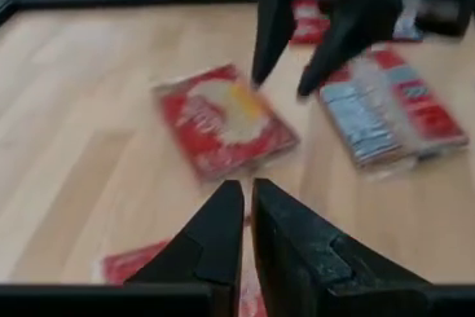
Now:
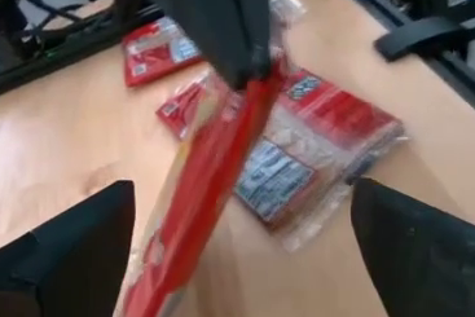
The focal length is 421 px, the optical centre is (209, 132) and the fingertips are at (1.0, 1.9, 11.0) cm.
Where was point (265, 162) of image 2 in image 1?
[371, 127]
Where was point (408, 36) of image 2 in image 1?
out of view
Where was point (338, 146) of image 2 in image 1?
[421, 137]
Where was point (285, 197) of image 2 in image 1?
[374, 152]
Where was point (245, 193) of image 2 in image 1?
[351, 140]
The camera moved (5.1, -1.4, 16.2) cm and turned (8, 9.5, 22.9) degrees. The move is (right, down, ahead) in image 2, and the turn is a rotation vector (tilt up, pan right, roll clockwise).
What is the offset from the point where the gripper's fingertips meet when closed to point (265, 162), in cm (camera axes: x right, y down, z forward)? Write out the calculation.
Match in image 1: (371, 127)
Lens distortion: small
Corrected for the turn = (371, 127) rotated by (-8, -9.5, -22.9) degrees = (294, 137)
Disparity in x = 294 - 265 = 29 px
Pixels from centre = 294 - 209 = 85 px
Depth = (focal length * move right - pixels from centre * move ahead) / disparity = (421 * 5.1 - 85 * 16.2) / 29 = (2147.1 - 1377) / 29 = 770.1 / 29 = 26.6 cm
Right of the camera = (x - centre x) * depth / focal length = (265 - 209) * 26.6 / 421 = 3.5 cm
Down from the camera = (y - centre y) * depth / focal length = (162 - 132) * 26.6 / 421 = 1.9 cm
Offset = (right, down, depth) - fingertips = (3.5, 1.9, 26.6) - (1.0, 1.9, 11.0) = (2.5, 0.0, 15.6) cm
Would the fingertips close on that exact spot? no
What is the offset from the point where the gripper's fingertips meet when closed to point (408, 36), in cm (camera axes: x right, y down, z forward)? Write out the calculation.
Match in image 1: out of view, so can't triangulate
Depth ≈ 30.9 cm
Right of the camera = (x - centre x) * depth / focal length = (408 - 209) * 30.9 / 421 = 14.6 cm
Down from the camera = (y - centre y) * depth / focal length = (36 - 132) * 30.9 / 421 = -7.0 cm
Offset = (right, down, depth) - fingertips = (14.6, -7.0, 30.9) - (1.0, 1.9, 11.0) = (13.6, -8.9, 19.9) cm
Would the fingertips close on that exact spot? no
